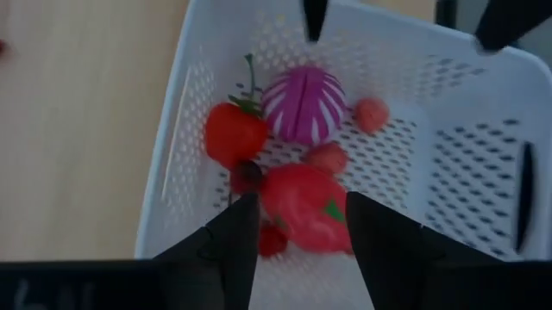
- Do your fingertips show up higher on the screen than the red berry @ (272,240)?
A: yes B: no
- A: yes
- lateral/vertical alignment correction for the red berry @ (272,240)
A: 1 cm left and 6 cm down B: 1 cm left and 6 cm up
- A: 1 cm left and 6 cm down
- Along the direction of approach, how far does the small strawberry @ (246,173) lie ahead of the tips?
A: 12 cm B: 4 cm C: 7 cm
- C: 7 cm
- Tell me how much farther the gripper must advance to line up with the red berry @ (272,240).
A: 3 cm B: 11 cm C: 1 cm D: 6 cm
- D: 6 cm
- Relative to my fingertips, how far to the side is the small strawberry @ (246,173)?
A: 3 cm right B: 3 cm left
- B: 3 cm left
